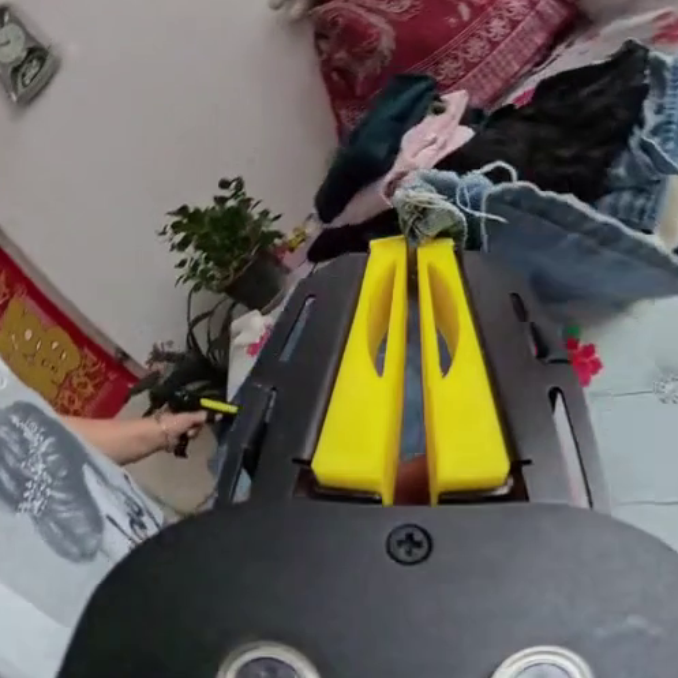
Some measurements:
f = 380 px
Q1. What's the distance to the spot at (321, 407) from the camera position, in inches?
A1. 3.0 inches

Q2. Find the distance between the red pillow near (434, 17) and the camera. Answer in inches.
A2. 34.5 inches

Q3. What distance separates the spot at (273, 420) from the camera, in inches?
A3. 3.0 inches

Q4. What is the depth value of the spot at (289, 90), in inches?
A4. 50.2 inches

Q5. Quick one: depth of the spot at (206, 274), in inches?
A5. 46.9 inches

